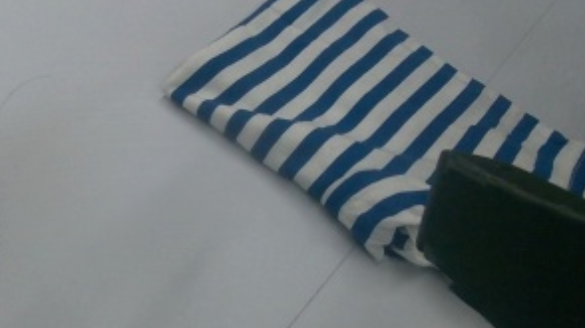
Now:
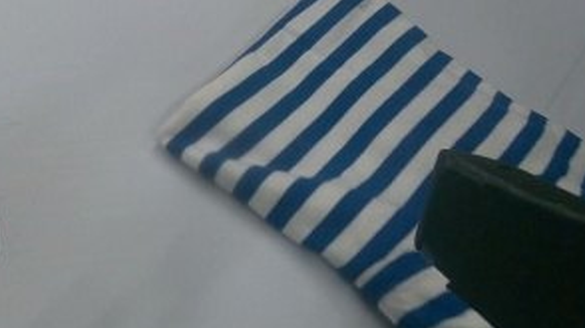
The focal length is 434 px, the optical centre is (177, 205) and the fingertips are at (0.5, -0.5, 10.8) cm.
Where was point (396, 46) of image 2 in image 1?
[362, 24]
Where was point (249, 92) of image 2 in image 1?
[239, 56]
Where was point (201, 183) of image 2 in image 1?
[199, 125]
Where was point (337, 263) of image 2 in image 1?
[306, 185]
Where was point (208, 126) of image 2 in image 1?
[205, 80]
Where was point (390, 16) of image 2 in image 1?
[358, 0]
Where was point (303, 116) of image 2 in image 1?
[284, 75]
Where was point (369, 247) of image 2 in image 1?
[330, 168]
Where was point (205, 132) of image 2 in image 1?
[203, 84]
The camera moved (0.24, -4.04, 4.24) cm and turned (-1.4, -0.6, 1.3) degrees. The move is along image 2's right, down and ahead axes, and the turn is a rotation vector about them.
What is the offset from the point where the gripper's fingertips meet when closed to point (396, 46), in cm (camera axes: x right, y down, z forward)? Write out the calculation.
In image 1: (362, 24)
Lens distortion: small
Corrected for the turn = (362, 24) rotated by (1.4, 0.6, -1.3) degrees = (365, 6)
Shift in y = 6 - 46 = -40 px
Pixels from centre = 6 - 205 = -199 px
Depth = (focal length × move down - pixels from centre × move ahead) / shift = (434 × (-4.04) - (-199) × 4.24) / (-40) = (-1753.36 - (-843.76)) / (-40) = -909.6 / (-40) = 22.7 cm
Right of the camera ≈ 11.7 cm
Down from the camera ≈ -8.4 cm
Offset = (right, down, depth) - fingertips = (11.7, -8.4, 22.7) - (0.5, -0.5, 10.8) = (11.2, -7.9, 11.9) cm
Between the fingers? no
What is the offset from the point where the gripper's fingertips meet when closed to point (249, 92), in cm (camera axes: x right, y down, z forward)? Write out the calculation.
In image 1: (239, 56)
Lens distortion: small
Corrected for the turn = (239, 56) rotated by (1.4, 0.6, -1.3) degrees = (241, 42)
Shift in y = 42 - 92 = -50 px
Pixels from centre = 42 - 205 = -163 px
Depth = (focal length × move down - pixels from centre × move ahead) / shift = (434 × (-4.04) - (-163) × 4.24) / (-50) = (-1753.36 - (-691.12)) / (-50) = -1062.24 / (-50) = 21.2 cm
Right of the camera = (x - centre x) × depth / focal length = (249 - 177) × 21.2 / 434 = 3.5 cm
Down from the camera = (y - centre y) × depth / focal length = (92 - 205) × 21.2 / 434 = -5.5 cm
Offset = (right, down, depth) - fingertips = (3.5, -5.5, 21.2) - (0.5, -0.5, 10.8) = (3.0, -5.0, 10.4) cm
Between the fingers? no
